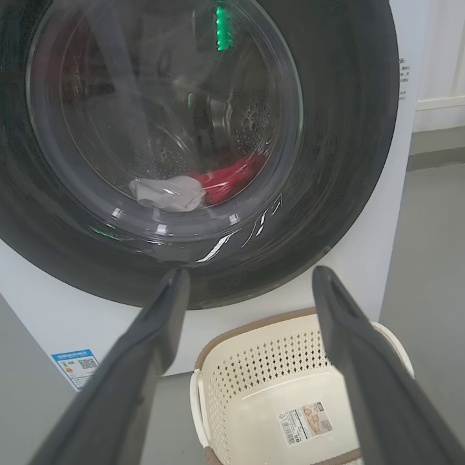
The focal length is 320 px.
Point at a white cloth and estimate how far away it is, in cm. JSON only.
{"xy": [174, 194], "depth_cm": 51.0}
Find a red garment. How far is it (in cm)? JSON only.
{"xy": [228, 179], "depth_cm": 49.7}
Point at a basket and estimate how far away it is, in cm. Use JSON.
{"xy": [265, 383], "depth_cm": 60.7}
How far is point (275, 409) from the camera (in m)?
0.572
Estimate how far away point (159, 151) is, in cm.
48.1
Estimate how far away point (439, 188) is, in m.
1.204
